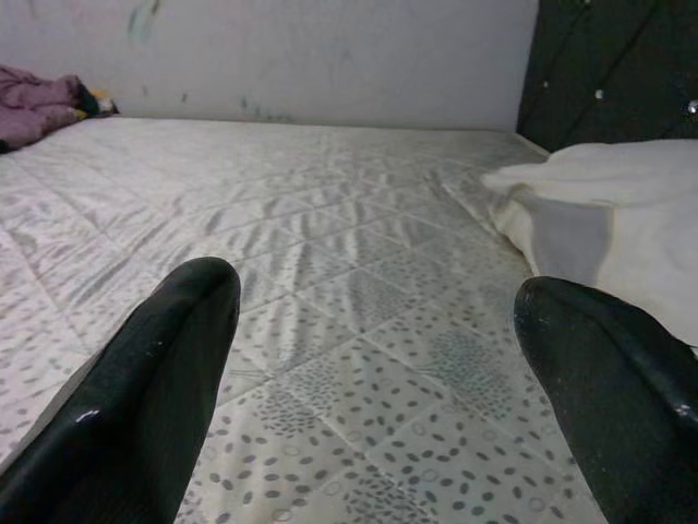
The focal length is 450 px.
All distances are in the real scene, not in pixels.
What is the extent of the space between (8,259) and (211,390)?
582 millimetres

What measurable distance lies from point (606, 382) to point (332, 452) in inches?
10.29

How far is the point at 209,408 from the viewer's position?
0.297ft

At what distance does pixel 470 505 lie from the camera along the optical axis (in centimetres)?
27.1

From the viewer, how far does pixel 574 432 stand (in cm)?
8.1

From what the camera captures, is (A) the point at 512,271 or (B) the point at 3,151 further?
(B) the point at 3,151

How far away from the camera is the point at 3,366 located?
1.184ft

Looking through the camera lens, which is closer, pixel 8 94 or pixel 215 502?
pixel 215 502

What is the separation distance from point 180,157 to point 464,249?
66.4 centimetres

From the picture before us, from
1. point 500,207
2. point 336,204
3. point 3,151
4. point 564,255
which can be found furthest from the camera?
point 3,151

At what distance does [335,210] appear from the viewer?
0.72 meters

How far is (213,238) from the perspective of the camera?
59.8 centimetres

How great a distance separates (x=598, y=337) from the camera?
0.07 meters

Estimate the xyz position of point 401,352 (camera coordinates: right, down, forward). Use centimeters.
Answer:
(4.5, 8.3, 40.1)

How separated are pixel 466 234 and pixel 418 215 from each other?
91mm

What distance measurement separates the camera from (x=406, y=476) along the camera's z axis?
11.30 inches

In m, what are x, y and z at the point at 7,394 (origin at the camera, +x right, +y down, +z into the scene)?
(-0.262, 0.102, 0.333)

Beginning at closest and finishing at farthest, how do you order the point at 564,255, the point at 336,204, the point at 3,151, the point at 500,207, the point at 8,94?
the point at 564,255 < the point at 500,207 < the point at 336,204 < the point at 3,151 < the point at 8,94

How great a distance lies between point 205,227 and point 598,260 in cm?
49.4

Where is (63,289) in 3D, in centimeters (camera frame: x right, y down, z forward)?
(-30.8, 3.1, 46.8)

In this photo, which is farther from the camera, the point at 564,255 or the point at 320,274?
the point at 320,274

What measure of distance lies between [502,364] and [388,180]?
1.785ft

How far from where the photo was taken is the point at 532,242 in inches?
20.21
